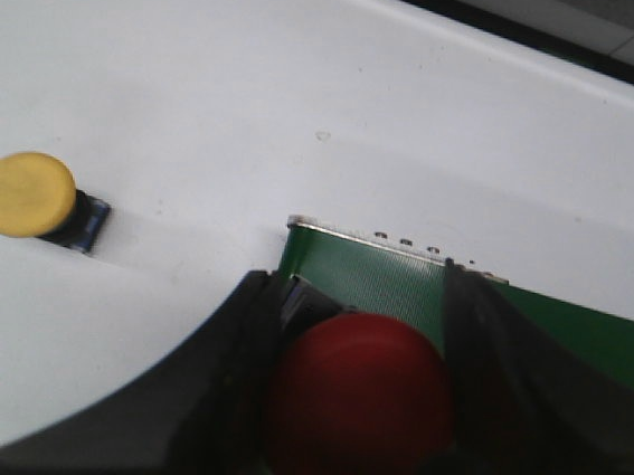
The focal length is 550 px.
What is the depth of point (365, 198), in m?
0.343
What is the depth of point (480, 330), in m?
0.098
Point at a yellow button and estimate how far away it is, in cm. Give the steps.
Pixel: (38, 190)
Edges: (38, 153), (38, 235)
Span in pixels = 235 - 153 = 82 px
Real span ≈ 3.5 cm
Distance from the camera = focal length × real span / span in pixels = 550 × 3.5 / 82 = 23.5 cm
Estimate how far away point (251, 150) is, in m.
0.335
